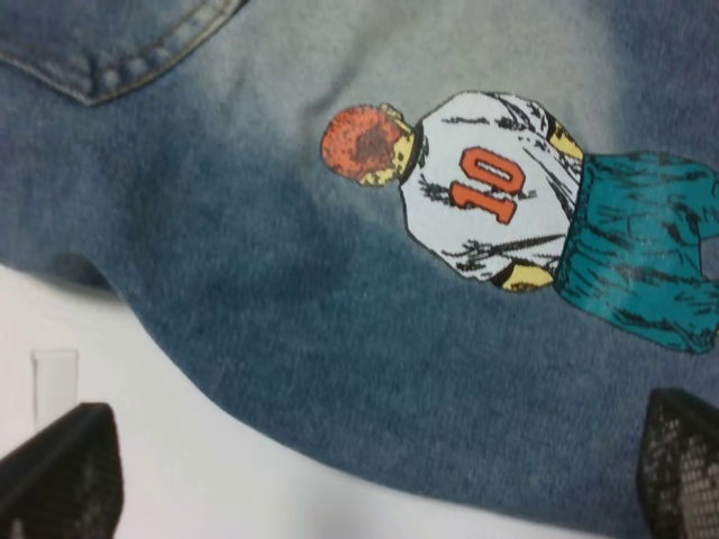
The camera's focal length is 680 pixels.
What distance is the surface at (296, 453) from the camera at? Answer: around 22.7 centimeters
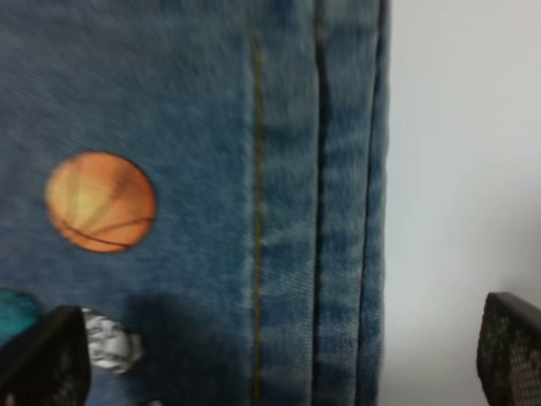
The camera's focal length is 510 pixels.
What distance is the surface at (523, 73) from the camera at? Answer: around 14.7 centimeters
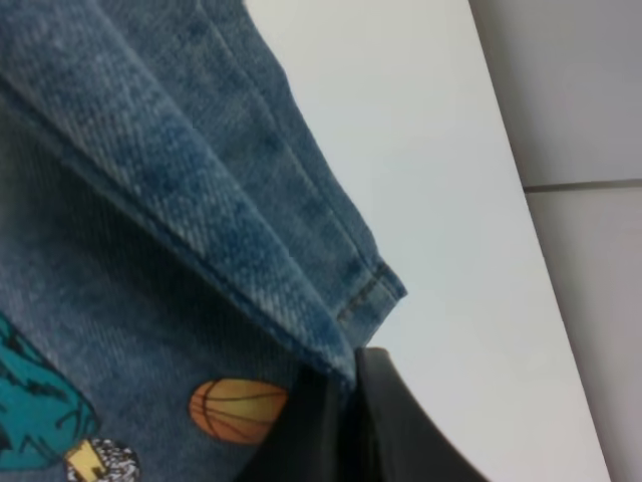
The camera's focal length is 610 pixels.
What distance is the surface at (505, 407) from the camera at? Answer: around 31.1 centimeters
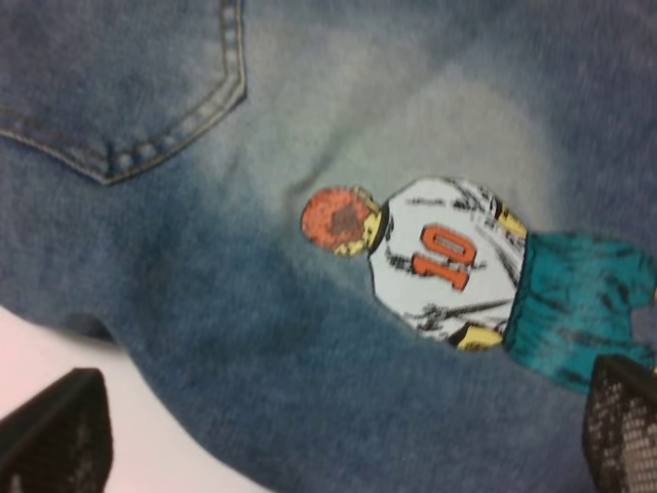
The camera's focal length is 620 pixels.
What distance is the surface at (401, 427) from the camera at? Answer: around 22.1 centimeters
